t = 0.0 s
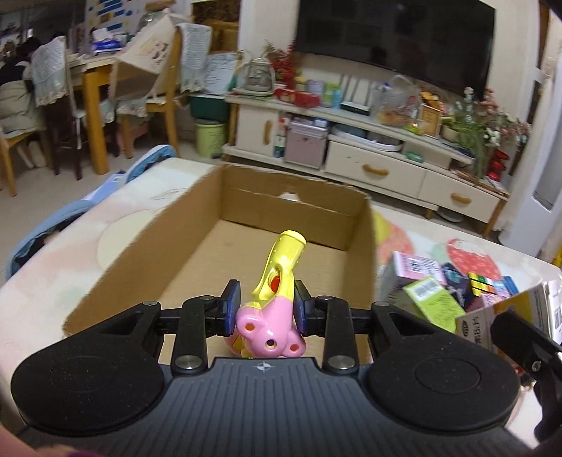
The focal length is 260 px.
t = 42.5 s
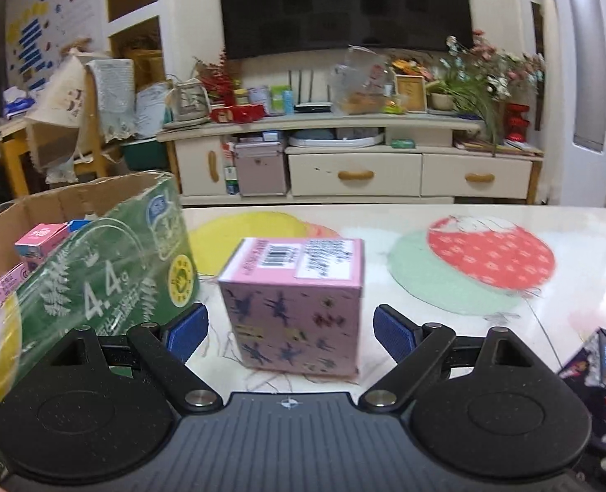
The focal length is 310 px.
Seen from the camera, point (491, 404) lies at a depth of 0.05 m.
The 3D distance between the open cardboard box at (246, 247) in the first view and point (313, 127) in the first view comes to 1.07 m.
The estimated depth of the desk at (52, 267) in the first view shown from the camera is 0.30 m.
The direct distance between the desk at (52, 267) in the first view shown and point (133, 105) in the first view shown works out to 1.43 m.
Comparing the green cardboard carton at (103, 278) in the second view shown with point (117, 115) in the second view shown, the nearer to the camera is the green cardboard carton at (103, 278) in the second view shown.
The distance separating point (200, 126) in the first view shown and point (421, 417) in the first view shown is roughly 1.69 m.
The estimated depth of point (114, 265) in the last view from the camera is 0.14 m.
